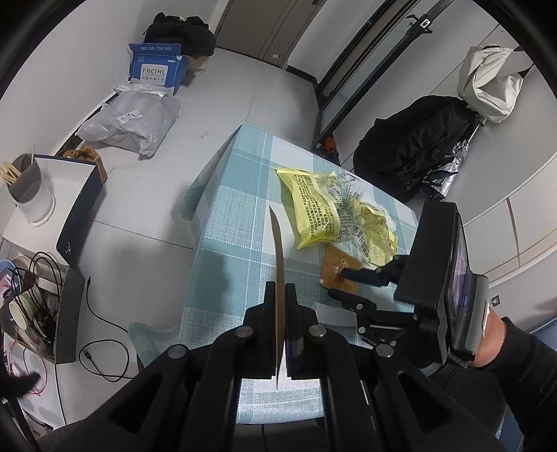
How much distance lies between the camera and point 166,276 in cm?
54.9

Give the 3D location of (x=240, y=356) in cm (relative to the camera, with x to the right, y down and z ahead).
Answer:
(-1.4, 4.4, 7.0)

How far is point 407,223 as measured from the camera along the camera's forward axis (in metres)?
0.410

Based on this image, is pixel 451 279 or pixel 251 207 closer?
pixel 451 279

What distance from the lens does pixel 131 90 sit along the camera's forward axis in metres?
0.627

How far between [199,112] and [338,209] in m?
0.985

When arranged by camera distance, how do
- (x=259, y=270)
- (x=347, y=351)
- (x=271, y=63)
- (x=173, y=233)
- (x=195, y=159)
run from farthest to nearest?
(x=271, y=63), (x=195, y=159), (x=173, y=233), (x=259, y=270), (x=347, y=351)

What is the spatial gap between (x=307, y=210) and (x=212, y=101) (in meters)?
1.126

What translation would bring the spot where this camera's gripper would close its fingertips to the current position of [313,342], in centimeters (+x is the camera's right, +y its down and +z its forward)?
(1.4, 0.6, -5.5)

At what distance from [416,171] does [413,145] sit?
7.8 cm

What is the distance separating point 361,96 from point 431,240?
3.143ft

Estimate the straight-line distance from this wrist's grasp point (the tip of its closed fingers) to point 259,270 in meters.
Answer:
0.087

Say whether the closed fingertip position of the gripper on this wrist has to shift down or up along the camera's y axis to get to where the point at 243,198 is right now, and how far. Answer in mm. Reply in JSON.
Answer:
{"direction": "up", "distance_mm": 80}

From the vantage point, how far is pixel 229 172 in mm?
252

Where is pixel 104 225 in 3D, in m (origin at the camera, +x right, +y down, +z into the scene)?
(-0.538, -0.036, 0.506)

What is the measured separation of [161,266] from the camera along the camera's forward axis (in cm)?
55.4

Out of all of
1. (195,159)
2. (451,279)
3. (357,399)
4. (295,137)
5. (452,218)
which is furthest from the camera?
(295,137)

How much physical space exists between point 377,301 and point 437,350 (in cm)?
16.1

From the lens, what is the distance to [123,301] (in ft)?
1.498

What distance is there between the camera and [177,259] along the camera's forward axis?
58.4 cm

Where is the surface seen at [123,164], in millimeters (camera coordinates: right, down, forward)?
(-573, -269, 611)

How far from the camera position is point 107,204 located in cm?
53.2

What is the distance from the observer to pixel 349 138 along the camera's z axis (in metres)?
1.036

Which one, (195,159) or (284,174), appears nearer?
(284,174)

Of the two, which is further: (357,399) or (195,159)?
(195,159)

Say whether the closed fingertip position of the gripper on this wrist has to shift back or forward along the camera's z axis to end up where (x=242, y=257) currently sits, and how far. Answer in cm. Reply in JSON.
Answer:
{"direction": "forward", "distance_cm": 8.2}

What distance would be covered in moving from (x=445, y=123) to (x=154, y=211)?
89.7 cm
